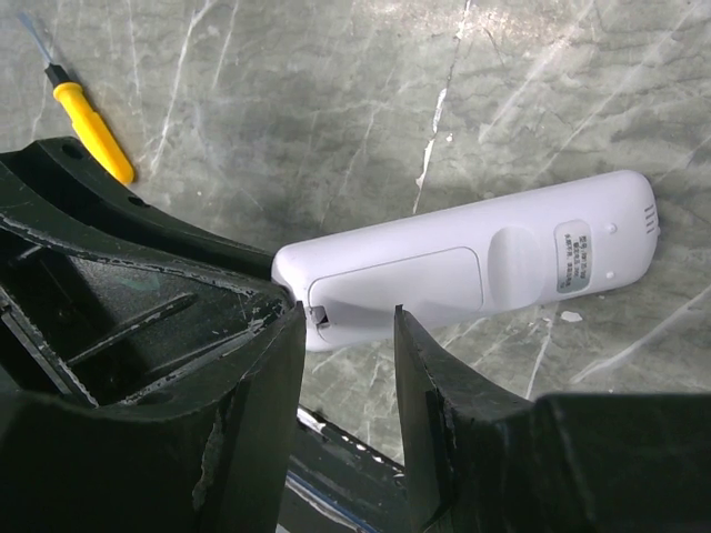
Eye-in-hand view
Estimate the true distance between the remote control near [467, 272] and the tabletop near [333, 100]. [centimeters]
About 12.3 cm, straight-line.
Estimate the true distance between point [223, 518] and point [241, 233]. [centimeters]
About 22.4 cm, straight-line.
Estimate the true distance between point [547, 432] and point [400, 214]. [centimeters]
About 19.2 cm, straight-line.
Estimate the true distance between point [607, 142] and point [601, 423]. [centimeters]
About 16.7 cm, straight-line.
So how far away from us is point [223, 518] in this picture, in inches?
Maybe 2.9 in.
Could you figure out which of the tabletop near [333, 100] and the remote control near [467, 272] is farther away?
The tabletop lies farther out.
